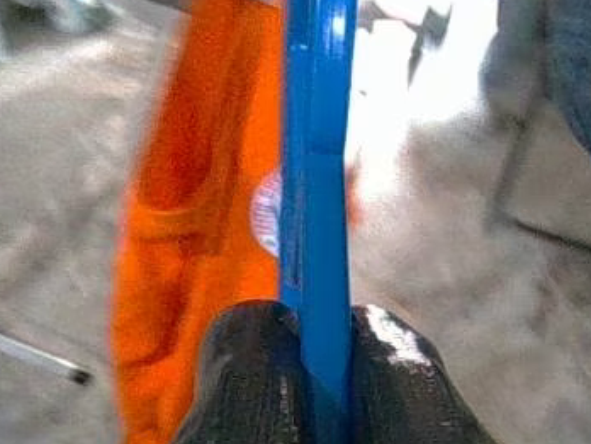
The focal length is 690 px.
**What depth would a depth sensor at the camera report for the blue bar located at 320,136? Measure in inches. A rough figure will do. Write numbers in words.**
Three inches

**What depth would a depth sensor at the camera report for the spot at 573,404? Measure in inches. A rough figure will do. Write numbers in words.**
Forty-five inches

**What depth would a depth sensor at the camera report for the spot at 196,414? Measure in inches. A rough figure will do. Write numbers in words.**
Three inches

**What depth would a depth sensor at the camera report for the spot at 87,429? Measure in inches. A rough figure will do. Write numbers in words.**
Thirty-nine inches

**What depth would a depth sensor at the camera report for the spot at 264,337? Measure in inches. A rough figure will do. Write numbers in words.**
Three inches

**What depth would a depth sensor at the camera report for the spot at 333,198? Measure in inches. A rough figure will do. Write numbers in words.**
Three inches

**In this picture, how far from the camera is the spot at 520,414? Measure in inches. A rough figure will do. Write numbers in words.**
Forty-four inches

